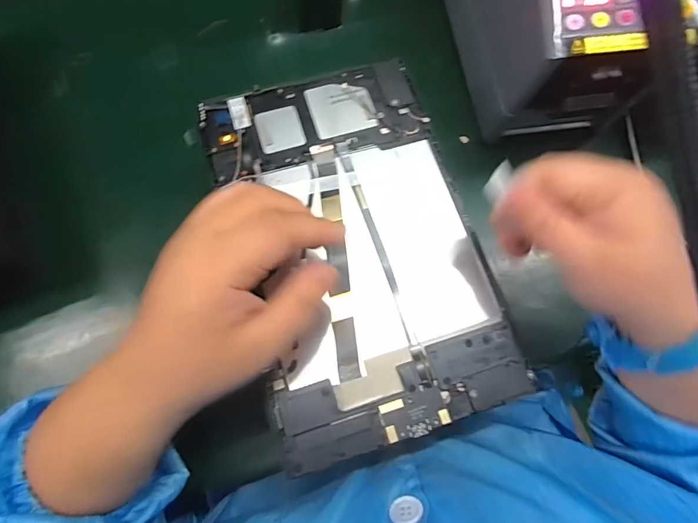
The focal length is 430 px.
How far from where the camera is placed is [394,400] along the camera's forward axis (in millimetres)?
240

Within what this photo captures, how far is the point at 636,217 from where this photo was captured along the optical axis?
190 millimetres

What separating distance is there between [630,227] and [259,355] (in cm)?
17.4

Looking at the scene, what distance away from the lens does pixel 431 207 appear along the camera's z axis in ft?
0.915

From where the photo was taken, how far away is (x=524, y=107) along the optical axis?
319 millimetres

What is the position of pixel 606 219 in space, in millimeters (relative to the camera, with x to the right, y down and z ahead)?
(117, -19, 195)

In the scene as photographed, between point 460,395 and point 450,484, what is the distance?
0.216 ft

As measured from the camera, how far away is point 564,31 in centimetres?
26.4

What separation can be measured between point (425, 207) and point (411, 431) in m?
0.136

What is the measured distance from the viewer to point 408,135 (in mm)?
289

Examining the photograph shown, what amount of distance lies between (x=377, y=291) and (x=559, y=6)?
8.13 inches

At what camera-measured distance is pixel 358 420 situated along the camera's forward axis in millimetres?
237

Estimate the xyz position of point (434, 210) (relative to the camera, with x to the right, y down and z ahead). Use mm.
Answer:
(55, -33, 278)

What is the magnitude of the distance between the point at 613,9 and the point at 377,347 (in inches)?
9.95

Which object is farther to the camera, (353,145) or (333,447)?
(353,145)

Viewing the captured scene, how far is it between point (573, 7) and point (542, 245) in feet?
0.532

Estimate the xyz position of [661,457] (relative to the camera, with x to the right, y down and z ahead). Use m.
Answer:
(0.186, 0.117, 0.254)

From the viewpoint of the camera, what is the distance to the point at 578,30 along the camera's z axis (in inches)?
10.36

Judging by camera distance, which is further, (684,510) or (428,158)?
(428,158)

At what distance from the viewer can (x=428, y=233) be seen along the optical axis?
273 millimetres

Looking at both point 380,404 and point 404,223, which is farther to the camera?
point 404,223
